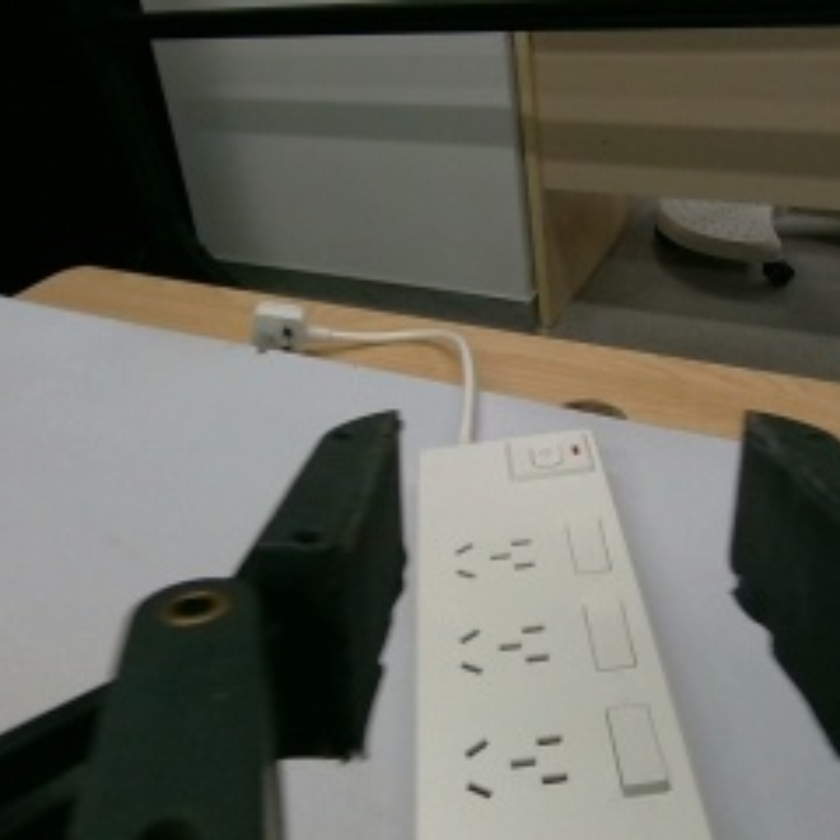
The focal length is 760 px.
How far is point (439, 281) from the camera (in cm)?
170.7
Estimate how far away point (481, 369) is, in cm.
49.9
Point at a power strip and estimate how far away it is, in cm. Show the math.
Position in the image: (544, 645)
Edge pixels: (418, 635), (652, 635)
Size in pixels = 652 - 418 = 234 px
Actual size: about 8.5 cm
Depth = focal length * actual size / size in pixels = 760 * 8.5 / 234 = 27.6 cm
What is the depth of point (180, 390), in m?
0.479
